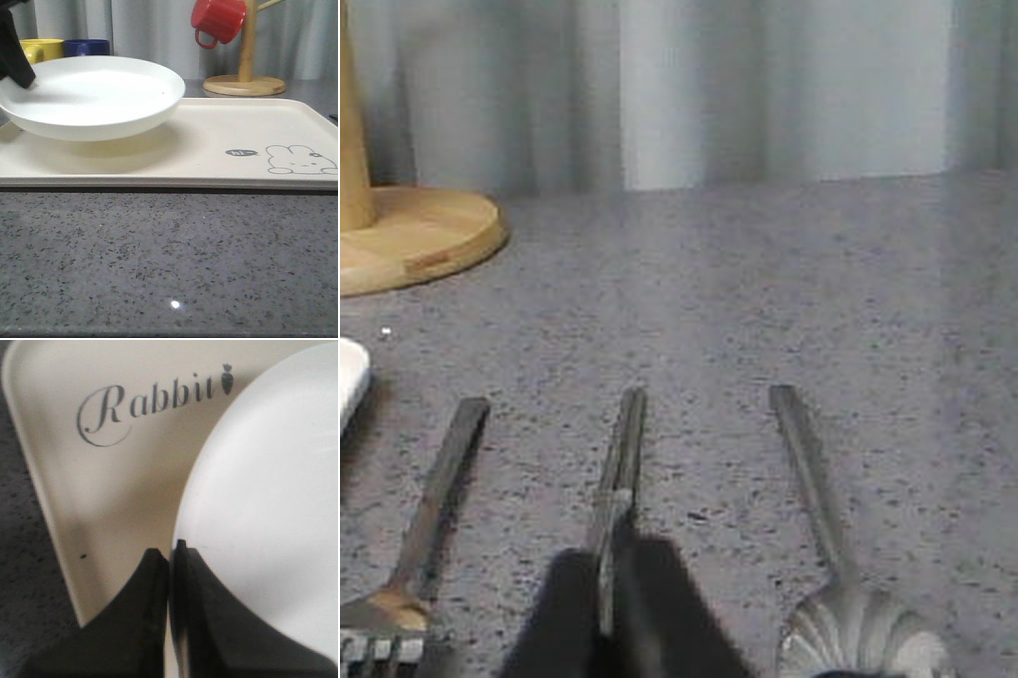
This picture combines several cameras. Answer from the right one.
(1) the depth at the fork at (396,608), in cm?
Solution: 28.2 centimeters
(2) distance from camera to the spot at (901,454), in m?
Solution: 0.376 meters
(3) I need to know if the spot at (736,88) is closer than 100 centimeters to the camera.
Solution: yes
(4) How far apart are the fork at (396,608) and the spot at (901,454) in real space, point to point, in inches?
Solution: 6.5 inches
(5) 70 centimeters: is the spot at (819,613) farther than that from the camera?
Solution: no
